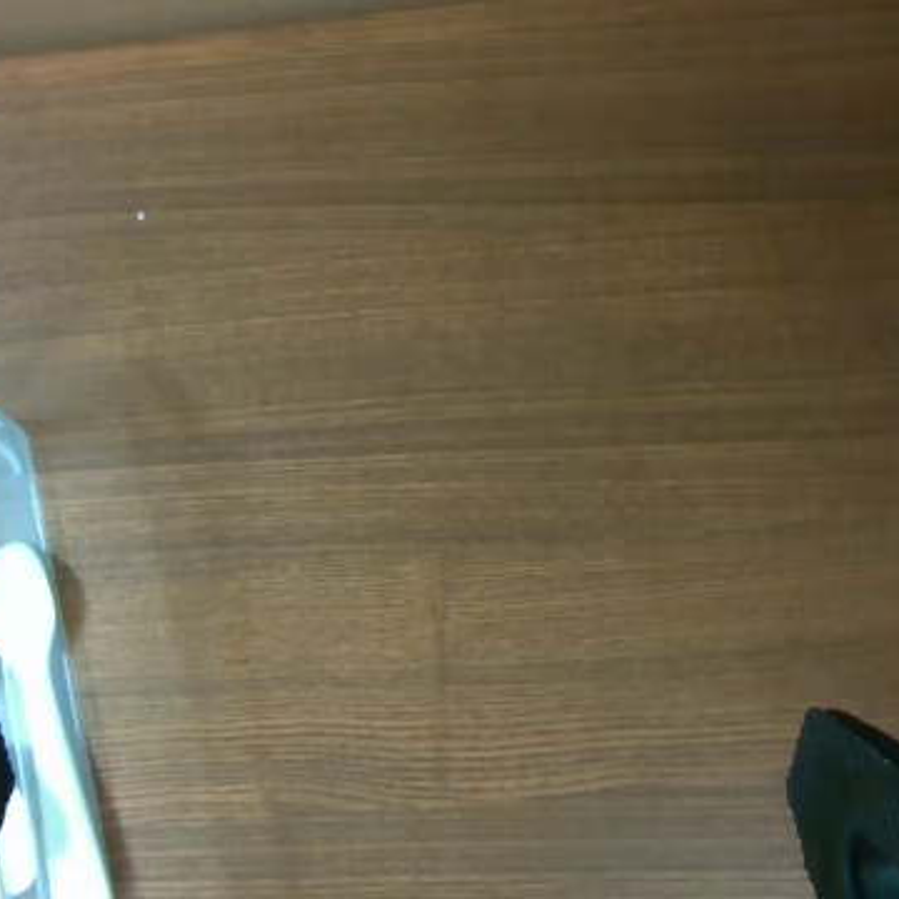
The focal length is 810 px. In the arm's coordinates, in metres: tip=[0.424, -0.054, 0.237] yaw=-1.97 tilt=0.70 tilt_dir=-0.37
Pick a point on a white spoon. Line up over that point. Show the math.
White spoon: pixel (13, 590)
Going straight down, the gripper lands at: (410, 694)
Offset right in the picture ≈ -0.174 m
Offset up in the picture ≈ 0.042 m
Picture right, in the arm's axes = (cos(yaw), sin(yaw)) = (cos(-1.97), sin(-1.97)) = (-0.389, -0.921)
Picture up, in the arm's axes = (-sin(yaw), cos(yaw)) = (0.921, -0.389)
Move = offset right × picture right + offset up × picture up = -0.174 × (-0.389, -0.921) + 0.042 × (0.921, -0.389) = (0.106, 0.144) m
New position = tip + move = (0.424, -0.054) + (0.106, 0.144) = (0.530, 0.090) m
Distance to move = √(0.106² + 0.144²) = 0.179 m
Already lined up (within 0.02 m)? 0.179 ≥ 0.02, so no
